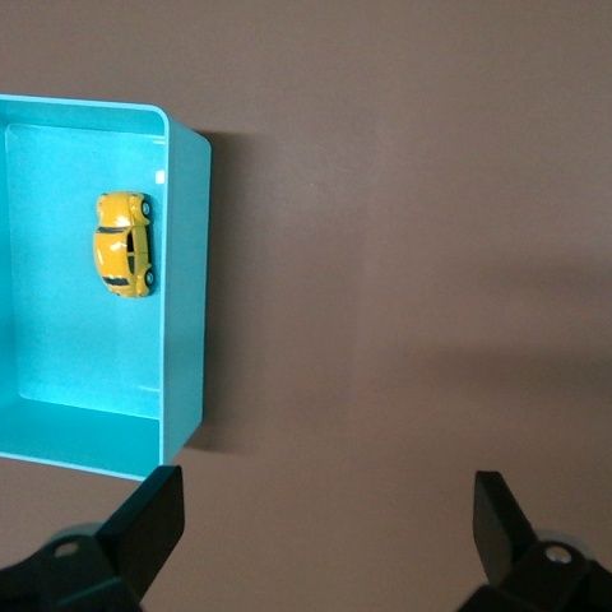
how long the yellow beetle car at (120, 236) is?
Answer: ~10.2 cm.
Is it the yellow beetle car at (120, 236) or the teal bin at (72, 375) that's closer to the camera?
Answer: The yellow beetle car.
